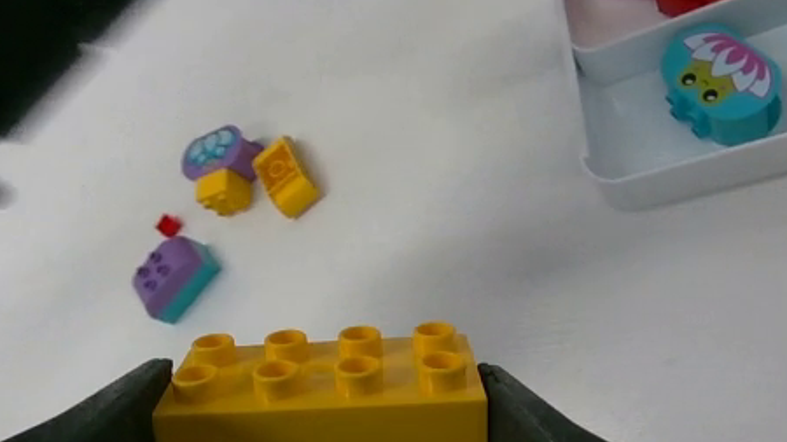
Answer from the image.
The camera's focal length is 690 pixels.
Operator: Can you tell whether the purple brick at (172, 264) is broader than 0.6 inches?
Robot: Yes.
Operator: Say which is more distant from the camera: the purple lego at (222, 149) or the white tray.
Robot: purple lego
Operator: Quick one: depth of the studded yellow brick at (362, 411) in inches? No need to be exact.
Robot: 5
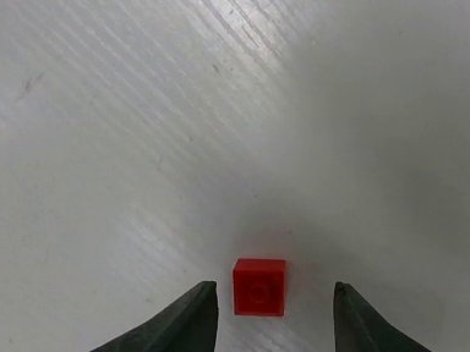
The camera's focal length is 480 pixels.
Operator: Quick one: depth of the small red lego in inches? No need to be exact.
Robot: 6
